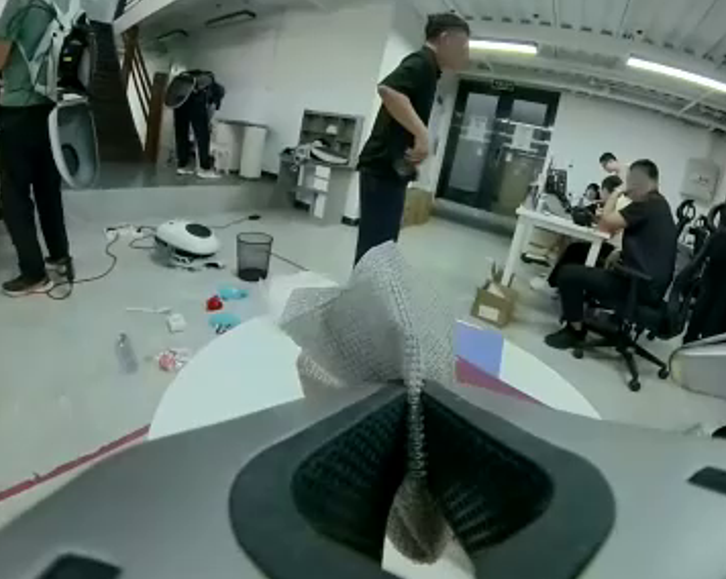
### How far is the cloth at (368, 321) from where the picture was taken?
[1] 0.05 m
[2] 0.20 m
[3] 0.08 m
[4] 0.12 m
4

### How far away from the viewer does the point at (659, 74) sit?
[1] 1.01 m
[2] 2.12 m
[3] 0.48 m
2

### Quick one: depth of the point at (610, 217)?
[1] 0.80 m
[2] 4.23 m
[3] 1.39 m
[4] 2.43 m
3

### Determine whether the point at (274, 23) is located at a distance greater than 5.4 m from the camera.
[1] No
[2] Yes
1

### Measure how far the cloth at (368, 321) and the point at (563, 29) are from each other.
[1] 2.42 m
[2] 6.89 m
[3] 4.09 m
3

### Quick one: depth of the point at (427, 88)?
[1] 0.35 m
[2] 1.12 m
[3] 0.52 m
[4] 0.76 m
2

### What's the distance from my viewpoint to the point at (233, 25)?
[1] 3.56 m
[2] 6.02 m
1

